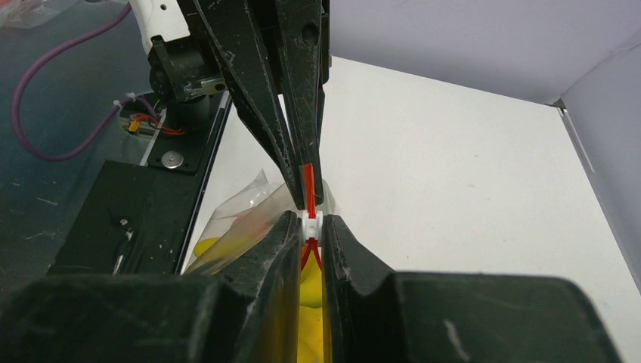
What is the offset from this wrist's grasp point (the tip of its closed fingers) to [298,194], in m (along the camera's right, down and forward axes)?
(-0.007, -0.011, 0.006)

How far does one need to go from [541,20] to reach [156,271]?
31.61 inches

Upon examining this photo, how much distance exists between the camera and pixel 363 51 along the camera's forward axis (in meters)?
0.721

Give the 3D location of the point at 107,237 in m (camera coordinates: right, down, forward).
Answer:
(-0.261, 0.072, 0.401)

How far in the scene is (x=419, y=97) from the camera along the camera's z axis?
0.665 metres

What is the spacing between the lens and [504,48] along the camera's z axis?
691mm

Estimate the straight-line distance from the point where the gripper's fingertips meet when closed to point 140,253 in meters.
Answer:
0.341

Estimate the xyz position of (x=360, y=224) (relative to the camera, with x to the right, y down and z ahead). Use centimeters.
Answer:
(6.4, 6.6, 48.7)

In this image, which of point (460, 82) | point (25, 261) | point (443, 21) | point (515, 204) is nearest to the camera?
point (25, 261)

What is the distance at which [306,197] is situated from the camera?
15.0 centimetres

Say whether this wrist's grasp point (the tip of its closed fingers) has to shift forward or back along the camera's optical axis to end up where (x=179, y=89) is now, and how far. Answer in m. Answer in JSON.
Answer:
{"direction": "forward", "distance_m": 0.244}

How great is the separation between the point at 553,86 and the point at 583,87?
0.185ft

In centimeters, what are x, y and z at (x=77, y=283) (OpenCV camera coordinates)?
(-2.4, 1.0, 3.3)

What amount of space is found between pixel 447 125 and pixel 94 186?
0.603 m

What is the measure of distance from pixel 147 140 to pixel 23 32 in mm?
299

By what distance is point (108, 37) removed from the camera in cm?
57.5

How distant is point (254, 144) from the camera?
20.55 inches

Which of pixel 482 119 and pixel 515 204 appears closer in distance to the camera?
pixel 515 204

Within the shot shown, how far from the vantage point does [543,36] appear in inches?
26.05

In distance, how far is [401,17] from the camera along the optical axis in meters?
0.654

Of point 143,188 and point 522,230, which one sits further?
point 522,230

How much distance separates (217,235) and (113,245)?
0.410 ft

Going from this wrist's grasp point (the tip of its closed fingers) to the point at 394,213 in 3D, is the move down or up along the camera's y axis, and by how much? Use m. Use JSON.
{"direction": "down", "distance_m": 0.034}

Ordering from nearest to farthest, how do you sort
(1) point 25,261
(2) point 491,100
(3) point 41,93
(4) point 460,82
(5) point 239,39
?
1. (5) point 239,39
2. (1) point 25,261
3. (3) point 41,93
4. (2) point 491,100
5. (4) point 460,82

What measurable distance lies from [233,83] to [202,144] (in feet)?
1.227

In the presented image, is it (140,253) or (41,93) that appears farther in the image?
(41,93)

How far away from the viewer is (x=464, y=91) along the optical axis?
2.323 ft
